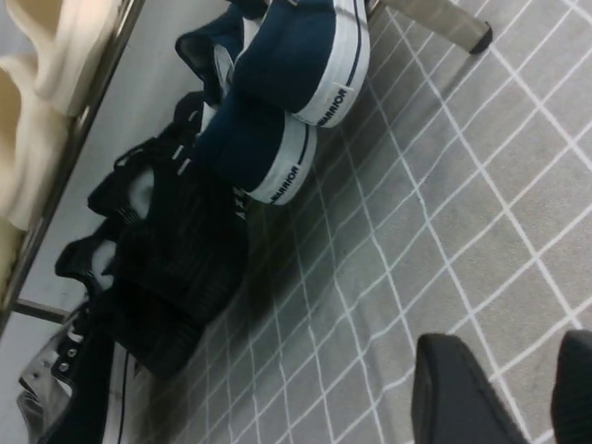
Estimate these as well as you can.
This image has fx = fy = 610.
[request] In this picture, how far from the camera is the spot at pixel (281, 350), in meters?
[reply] 0.534 meters
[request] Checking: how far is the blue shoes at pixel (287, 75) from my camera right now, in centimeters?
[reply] 37.5 centimeters
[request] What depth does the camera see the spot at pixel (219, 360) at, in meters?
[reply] 0.648 meters
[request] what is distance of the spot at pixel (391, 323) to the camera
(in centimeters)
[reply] 40.9 centimeters
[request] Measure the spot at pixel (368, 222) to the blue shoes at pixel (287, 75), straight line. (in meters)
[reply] 0.148 meters
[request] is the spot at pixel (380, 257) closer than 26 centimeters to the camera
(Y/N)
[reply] N
